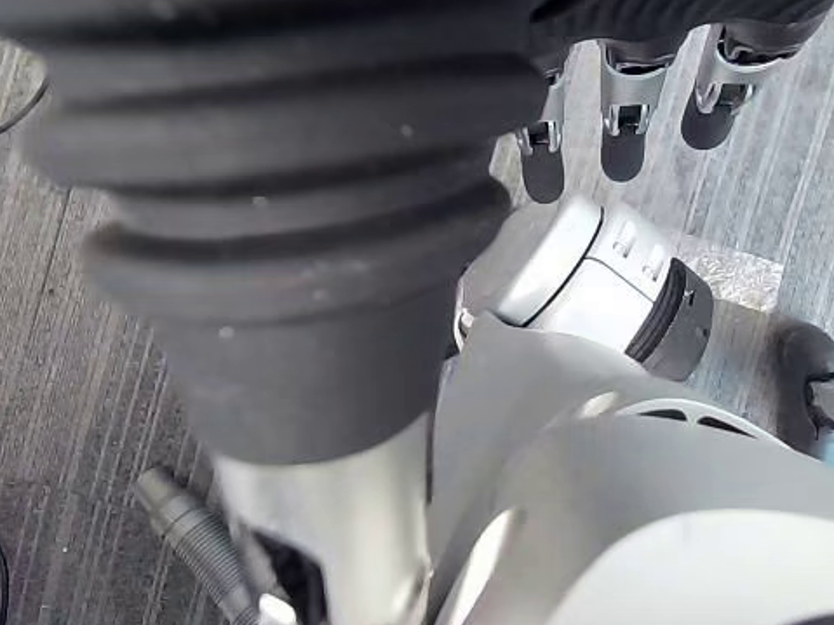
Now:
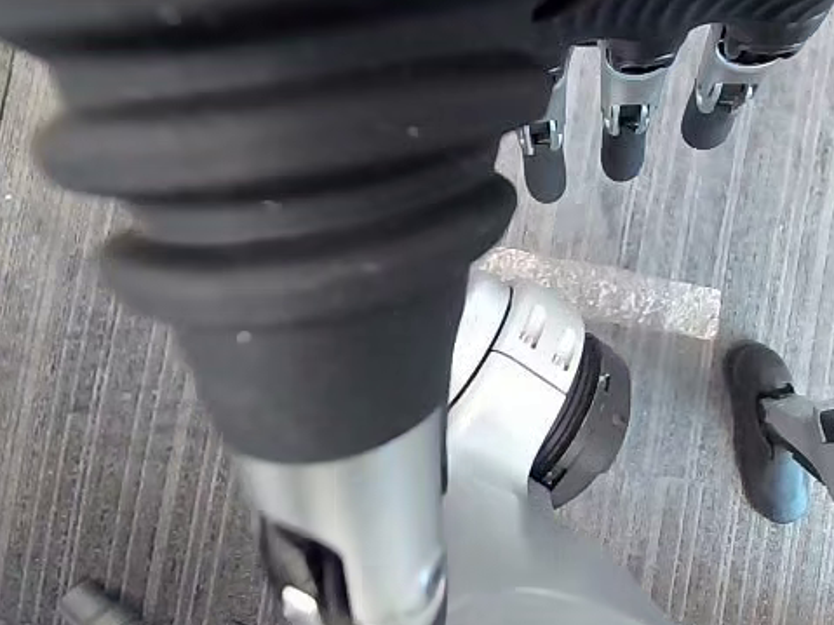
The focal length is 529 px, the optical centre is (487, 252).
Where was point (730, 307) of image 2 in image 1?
[791, 282]
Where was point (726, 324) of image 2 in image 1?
[785, 299]
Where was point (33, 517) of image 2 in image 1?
[115, 403]
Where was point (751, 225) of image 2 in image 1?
[822, 203]
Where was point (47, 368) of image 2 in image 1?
hidden
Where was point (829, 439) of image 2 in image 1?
out of view
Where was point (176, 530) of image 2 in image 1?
hidden
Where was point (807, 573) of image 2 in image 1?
out of view
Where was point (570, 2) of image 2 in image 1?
on the gripper
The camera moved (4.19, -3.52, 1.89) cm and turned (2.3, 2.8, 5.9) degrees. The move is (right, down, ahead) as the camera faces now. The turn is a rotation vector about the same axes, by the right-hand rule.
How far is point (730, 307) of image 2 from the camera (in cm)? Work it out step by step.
In image 1: (791, 282)
Lens distortion: small
With the camera's turn undone = (791, 282) rotated by (-2.3, -2.8, -5.9) degrees = (761, 273)
Disparity in y = 273 - 307 = -34 px
Pixels from centre = 273 - 252 = 21 px
Depth = (focal length * move down - pixels from centre * move ahead) / disparity = (529 * (-3.52) - 21 * 1.89) / (-34) = (-1862.08 - 39.69) / (-34) = -1901.77 / (-34) = 55.9 cm
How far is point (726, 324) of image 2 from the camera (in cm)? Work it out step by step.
In image 1: (785, 299)
Lens distortion: small
With the camera's turn undone = (785, 299) rotated by (-2.3, -2.8, -5.9) degrees = (757, 290)
Disparity in y = 290 - 324 = -34 px
Pixels from centre = 290 - 252 = 38 px
Depth = (focal length * move down - pixels from centre * move ahead) / disparity = (529 * (-3.52) - 38 * 1.89) / (-34) = (-1862.08 - 71.82) / (-34) = -1933.9 / (-34) = 56.9 cm
